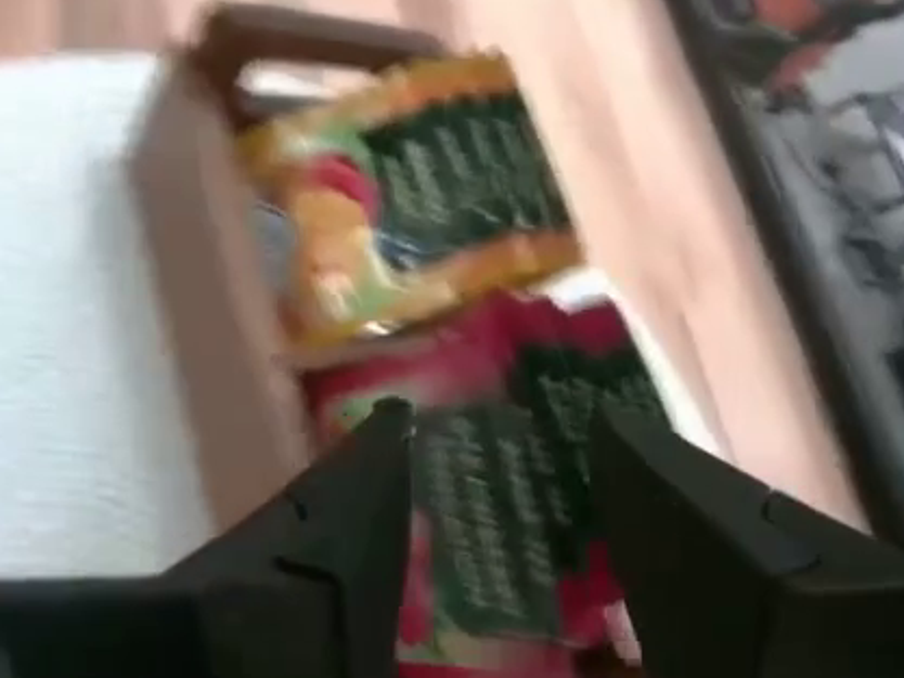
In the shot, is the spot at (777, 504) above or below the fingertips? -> below
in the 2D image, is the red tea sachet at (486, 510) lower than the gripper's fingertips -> yes
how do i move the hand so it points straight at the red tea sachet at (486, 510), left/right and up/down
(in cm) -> 0.1 to the left and 3.0 down
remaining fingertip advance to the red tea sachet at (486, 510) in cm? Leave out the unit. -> 2.0
